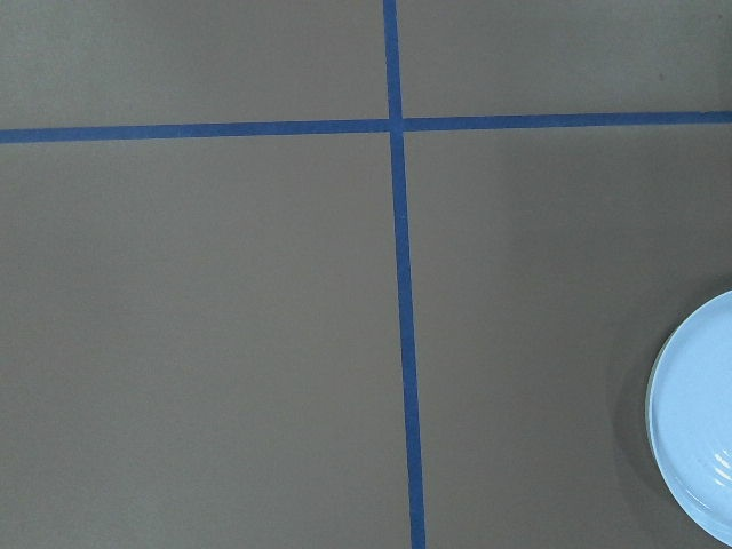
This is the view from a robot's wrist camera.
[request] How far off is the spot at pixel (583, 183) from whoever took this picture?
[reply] The spot at pixel (583, 183) is at a depth of 396 mm.
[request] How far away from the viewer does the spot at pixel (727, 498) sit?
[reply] The spot at pixel (727, 498) sits 374 mm from the camera.
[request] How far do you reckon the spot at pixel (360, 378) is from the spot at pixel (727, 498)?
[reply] A straight line from the spot at pixel (360, 378) to the spot at pixel (727, 498) would be 274 mm long.
